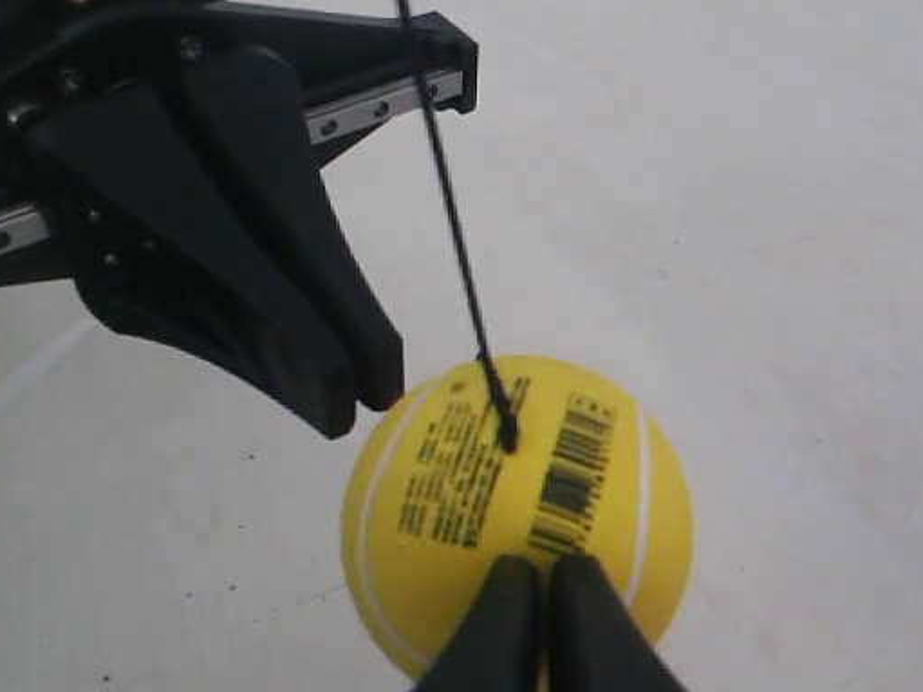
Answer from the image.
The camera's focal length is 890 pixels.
1. gripper to the ball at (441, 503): go left or go right? Answer in JSON.
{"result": "left"}
2. Up or down from the gripper's aim in the wrist cam: how far to the ball in cm? Answer in JSON. Use signs: + is down.
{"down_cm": -1.5}
